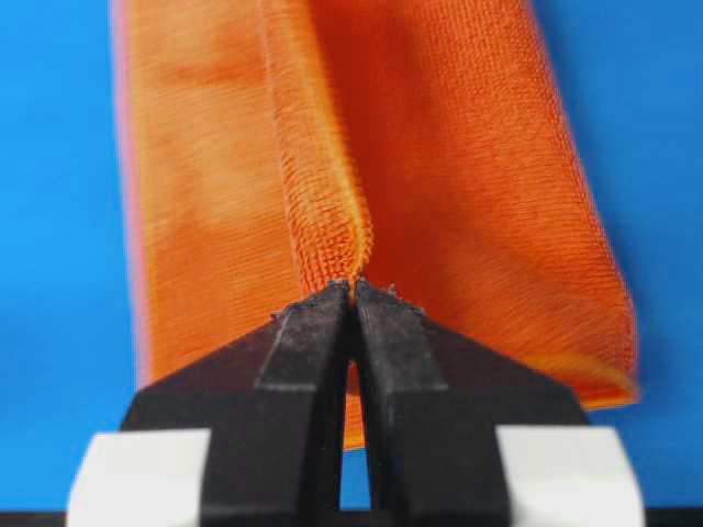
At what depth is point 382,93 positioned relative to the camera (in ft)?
0.766

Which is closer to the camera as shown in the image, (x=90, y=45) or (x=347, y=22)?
(x=347, y=22)

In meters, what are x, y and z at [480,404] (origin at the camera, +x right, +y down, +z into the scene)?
(0.016, 0.015, 0.084)

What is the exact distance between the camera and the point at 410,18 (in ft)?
0.792

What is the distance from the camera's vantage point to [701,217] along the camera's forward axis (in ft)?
0.742

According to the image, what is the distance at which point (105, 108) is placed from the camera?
29.4cm

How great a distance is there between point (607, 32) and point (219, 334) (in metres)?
0.171

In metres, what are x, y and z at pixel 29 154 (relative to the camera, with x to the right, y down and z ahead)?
(-0.132, -0.050, 0.296)

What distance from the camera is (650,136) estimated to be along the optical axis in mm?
238

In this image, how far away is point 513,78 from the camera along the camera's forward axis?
0.771 feet

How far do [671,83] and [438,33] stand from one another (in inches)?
3.21

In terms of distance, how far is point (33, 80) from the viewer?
12.12 inches

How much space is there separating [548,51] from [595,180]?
2.10 inches

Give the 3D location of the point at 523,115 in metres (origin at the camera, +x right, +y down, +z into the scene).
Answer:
(0.057, -0.051, 0.230)

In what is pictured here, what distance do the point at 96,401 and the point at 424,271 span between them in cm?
12.7

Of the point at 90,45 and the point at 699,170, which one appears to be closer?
the point at 699,170

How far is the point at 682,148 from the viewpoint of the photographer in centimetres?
23.5

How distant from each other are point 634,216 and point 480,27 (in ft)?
0.265

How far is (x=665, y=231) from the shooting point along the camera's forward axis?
22.6 centimetres
